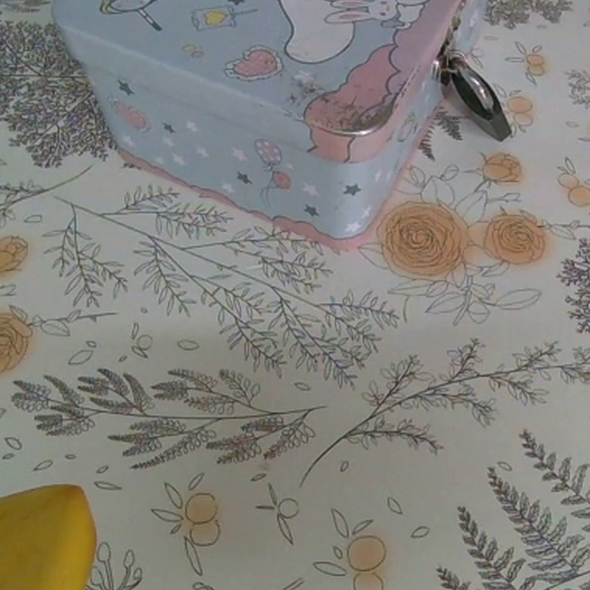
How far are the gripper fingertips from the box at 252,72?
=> approx 16.1cm
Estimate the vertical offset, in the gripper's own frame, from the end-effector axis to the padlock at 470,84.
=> About 3.7cm up.
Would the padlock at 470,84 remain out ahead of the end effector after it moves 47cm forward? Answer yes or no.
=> No.
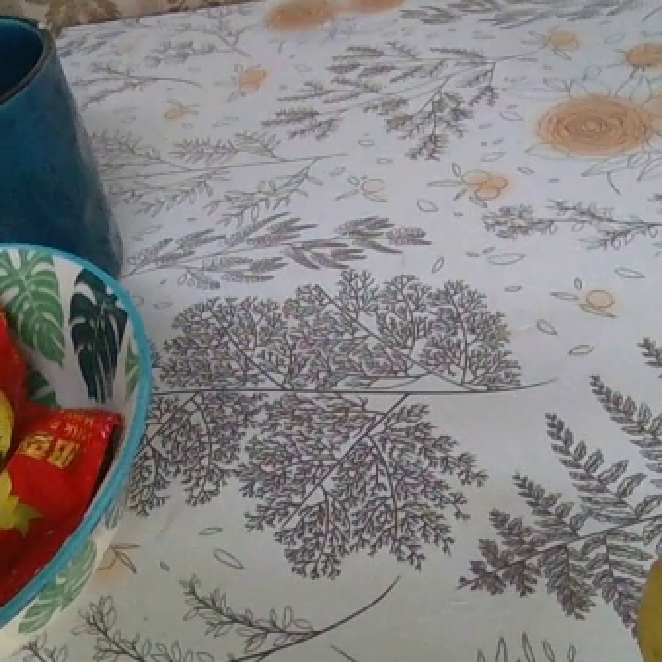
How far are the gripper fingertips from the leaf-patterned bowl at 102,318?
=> approx 10.8cm
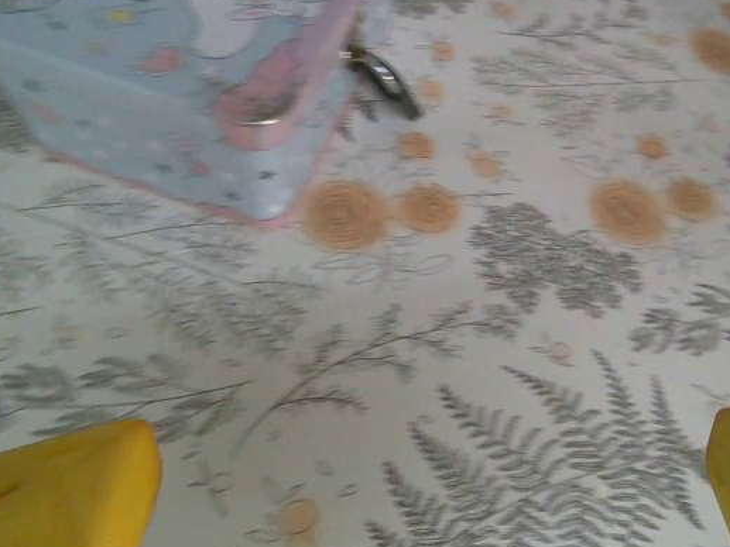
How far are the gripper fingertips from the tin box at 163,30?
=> approx 18.4cm
